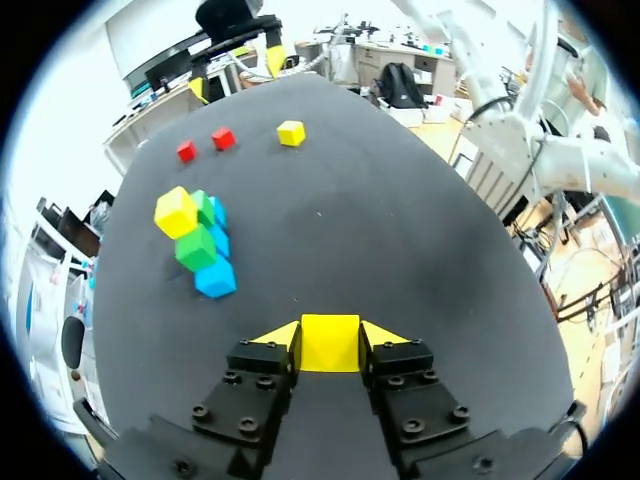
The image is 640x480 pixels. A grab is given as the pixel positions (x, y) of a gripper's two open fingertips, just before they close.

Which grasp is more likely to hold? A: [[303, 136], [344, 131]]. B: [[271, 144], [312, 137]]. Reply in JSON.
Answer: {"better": "B", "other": "finger_hits_object"}

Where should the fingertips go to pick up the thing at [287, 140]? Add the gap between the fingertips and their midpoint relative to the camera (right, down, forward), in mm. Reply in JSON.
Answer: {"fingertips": [[274, 135], [312, 140]], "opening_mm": 76, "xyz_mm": [-61, -178, 314]}

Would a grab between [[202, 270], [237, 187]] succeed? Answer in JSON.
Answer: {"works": false, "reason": "misses"}

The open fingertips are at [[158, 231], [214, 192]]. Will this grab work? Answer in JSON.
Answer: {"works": true}

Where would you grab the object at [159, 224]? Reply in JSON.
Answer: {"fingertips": [[170, 265], [204, 190]]}

